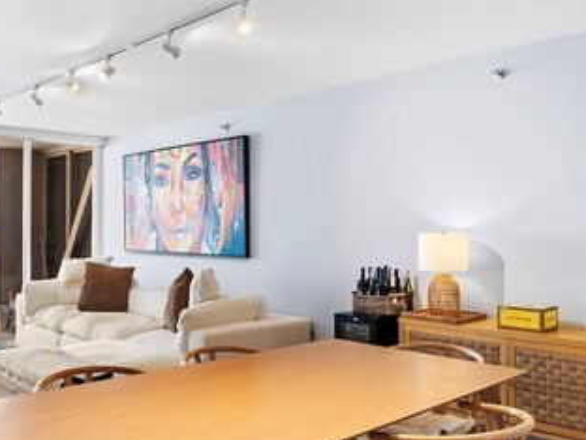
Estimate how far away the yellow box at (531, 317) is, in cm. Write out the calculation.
Edges: (496, 318), (558, 319)
Physical span ≈ 33.8 cm
Span in the image = √((558 − 496)² + (319 − 318)²) = 62 px
Focal length ≈ 620 px
Depth = focal length × physical span / span in the image = 620 × 33.8 / 62 = 338.0 cm
